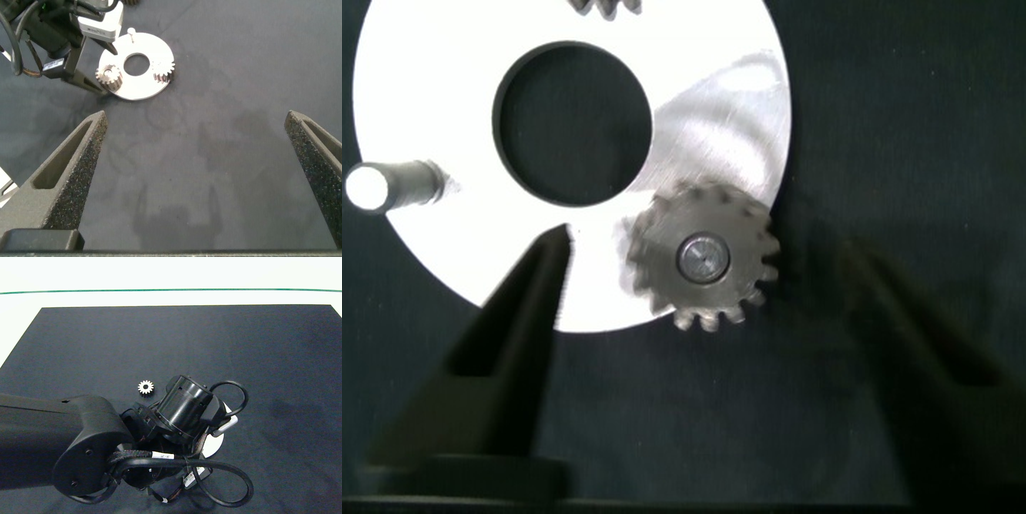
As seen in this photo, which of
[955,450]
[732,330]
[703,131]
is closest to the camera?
[955,450]

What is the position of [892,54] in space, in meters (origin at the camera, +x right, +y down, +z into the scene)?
(0.067, -0.065, 0.150)

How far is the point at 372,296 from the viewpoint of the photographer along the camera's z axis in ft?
0.529

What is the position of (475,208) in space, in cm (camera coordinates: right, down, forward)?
(-6.9, -1.6, 15.0)

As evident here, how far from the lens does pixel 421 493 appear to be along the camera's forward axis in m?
0.060

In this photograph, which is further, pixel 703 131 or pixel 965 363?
pixel 703 131

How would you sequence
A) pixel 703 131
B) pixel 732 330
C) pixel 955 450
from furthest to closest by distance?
pixel 732 330
pixel 703 131
pixel 955 450

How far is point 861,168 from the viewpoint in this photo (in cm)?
15.8

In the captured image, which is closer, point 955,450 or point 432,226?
point 955,450

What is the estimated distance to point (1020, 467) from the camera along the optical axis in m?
0.067

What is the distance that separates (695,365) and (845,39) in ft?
0.398

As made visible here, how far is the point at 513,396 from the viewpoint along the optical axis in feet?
0.255

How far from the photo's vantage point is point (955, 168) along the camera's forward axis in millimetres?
159

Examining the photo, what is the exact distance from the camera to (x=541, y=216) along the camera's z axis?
0.151 meters

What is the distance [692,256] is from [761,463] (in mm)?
105

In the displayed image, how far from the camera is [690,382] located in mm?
174

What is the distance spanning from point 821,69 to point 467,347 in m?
0.132

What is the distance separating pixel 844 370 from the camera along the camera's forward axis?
0.175 meters

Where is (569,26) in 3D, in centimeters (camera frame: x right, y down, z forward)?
(-3.5, -7.0, 13.8)

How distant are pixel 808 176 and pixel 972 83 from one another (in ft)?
0.196

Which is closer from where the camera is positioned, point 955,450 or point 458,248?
point 955,450

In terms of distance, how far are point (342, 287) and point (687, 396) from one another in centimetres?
13.2

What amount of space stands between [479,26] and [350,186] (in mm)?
60
